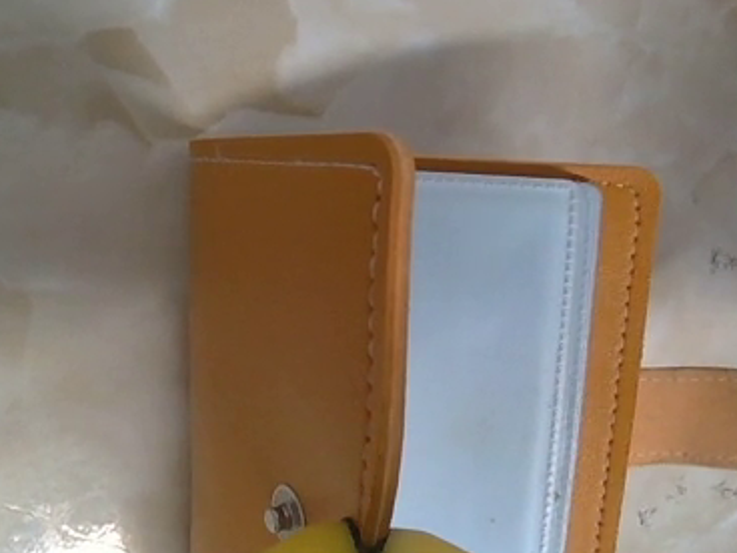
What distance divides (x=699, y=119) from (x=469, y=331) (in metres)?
0.118

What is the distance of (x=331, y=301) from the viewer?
103 mm

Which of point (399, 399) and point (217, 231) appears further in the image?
point (217, 231)

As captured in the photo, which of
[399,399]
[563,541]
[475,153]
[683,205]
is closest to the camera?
[399,399]

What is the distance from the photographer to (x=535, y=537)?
152mm

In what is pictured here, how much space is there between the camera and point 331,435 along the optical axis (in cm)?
10.3

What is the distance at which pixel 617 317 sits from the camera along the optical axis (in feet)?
0.489

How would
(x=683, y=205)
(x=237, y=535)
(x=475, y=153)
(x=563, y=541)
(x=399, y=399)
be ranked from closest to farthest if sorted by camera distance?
1. (x=399, y=399)
2. (x=237, y=535)
3. (x=563, y=541)
4. (x=475, y=153)
5. (x=683, y=205)

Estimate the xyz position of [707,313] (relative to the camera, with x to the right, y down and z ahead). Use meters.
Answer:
(0.099, 0.011, 0.230)

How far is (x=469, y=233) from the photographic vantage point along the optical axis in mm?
138

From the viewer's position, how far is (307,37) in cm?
15.4

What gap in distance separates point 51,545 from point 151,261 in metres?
0.055

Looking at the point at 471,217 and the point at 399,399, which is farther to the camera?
the point at 471,217

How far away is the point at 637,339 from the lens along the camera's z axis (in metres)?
0.152

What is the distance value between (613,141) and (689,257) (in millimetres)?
46

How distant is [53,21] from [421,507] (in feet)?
0.345

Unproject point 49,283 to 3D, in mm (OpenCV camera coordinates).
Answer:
(-55, 1, 136)

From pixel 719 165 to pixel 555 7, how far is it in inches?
2.95

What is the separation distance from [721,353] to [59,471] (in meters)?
0.189

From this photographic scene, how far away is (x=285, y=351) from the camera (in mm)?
114

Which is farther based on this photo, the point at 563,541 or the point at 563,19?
the point at 563,19

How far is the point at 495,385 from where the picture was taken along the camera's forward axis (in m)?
0.144

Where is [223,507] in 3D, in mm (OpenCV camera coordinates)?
(-25, 40, 135)
